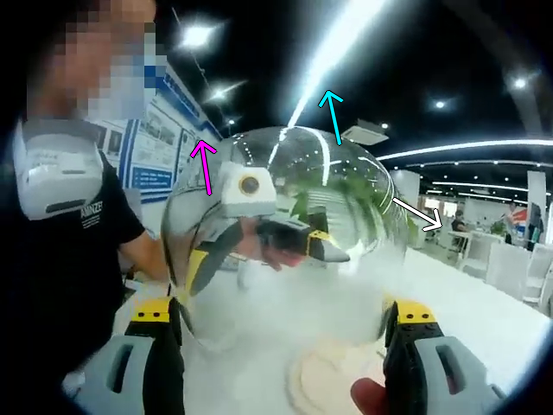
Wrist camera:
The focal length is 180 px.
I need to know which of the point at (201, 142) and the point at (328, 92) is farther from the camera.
The point at (201, 142)
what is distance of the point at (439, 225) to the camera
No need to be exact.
3.6 m
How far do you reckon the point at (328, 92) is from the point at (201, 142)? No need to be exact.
2.7 m
